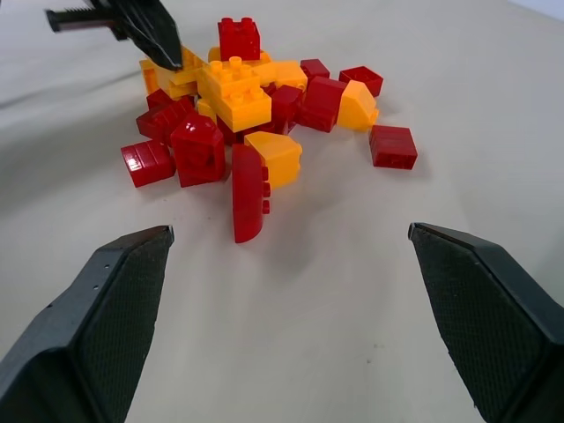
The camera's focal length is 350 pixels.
- depth reading for point (113, 326): 6.5cm
- distance camera to point (359, 178): 25.9cm
- point (131, 174) depth from viewpoint: 23.4cm
